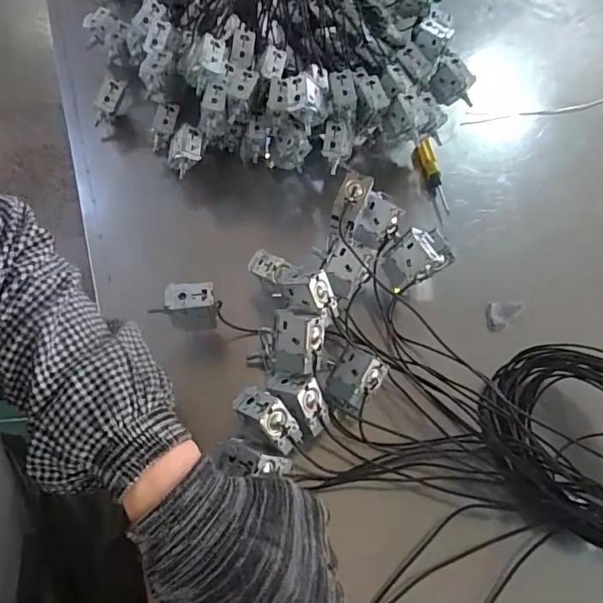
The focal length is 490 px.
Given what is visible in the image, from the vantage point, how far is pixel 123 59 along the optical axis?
635 millimetres

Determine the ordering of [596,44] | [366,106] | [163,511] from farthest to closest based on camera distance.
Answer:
[596,44]
[366,106]
[163,511]

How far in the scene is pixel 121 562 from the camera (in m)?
0.384

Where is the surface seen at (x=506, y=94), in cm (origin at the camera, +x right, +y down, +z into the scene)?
(28.1, -28.5, 67.5)

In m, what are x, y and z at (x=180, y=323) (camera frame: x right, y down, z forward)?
(-0.102, 0.018, 0.409)

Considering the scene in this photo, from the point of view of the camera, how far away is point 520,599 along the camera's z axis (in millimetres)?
401

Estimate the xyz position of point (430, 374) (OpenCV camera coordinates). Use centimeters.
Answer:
(11.2, 6.3, 42.8)

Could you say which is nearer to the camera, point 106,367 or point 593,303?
point 106,367

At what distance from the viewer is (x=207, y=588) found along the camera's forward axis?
256mm

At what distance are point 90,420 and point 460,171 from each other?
0.498 m

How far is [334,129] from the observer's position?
0.534m

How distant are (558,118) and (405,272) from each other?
39.6 cm

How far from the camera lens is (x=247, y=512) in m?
0.283

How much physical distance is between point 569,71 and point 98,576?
33.41 inches

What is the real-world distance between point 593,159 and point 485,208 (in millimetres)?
175

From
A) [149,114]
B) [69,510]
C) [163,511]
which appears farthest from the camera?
[149,114]

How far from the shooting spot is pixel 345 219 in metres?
0.414

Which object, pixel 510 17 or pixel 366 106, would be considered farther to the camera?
pixel 510 17

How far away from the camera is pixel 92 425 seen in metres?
0.272

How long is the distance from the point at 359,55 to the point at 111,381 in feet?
1.823

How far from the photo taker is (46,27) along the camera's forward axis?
218.3cm

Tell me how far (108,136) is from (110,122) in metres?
0.018

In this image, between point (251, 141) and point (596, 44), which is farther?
point (596, 44)
